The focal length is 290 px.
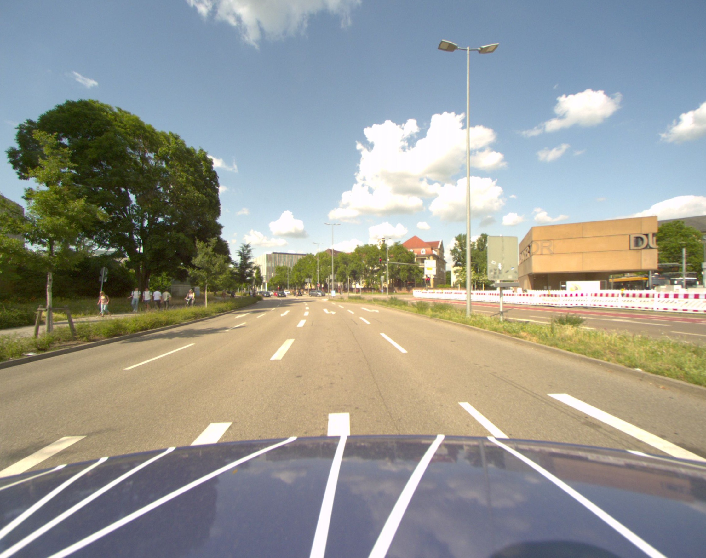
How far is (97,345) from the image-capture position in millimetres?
9063

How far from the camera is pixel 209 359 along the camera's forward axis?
7.13 metres

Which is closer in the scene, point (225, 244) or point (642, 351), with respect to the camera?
point (642, 351)

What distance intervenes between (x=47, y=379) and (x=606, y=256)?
3699cm

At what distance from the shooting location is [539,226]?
29698 mm

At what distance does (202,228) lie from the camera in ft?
94.2

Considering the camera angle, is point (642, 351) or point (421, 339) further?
point (421, 339)

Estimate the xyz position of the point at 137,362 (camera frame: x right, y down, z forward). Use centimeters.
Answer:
(-550, 212, 700)

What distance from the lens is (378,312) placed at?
19.1 metres

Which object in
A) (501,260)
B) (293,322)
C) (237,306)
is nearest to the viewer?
(501,260)

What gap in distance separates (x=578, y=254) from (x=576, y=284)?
9.59 ft

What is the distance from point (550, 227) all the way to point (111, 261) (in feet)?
132

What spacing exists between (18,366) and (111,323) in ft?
16.2

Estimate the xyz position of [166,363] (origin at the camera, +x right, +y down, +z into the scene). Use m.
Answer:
(-4.62, 2.09, 6.84)

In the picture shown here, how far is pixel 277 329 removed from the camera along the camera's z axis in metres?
12.5

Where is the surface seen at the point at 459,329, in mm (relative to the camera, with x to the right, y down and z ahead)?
(3856, 1884, 10586)

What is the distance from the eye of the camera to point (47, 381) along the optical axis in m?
5.53

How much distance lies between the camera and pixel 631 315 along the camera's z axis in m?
15.7

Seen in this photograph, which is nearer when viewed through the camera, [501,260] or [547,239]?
[501,260]

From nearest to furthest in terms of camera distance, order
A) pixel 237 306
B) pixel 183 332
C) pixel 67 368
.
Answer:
pixel 67 368 → pixel 183 332 → pixel 237 306

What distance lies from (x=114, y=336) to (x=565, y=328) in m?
15.1

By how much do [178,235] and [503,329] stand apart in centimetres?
2634

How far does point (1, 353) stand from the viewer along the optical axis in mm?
6320
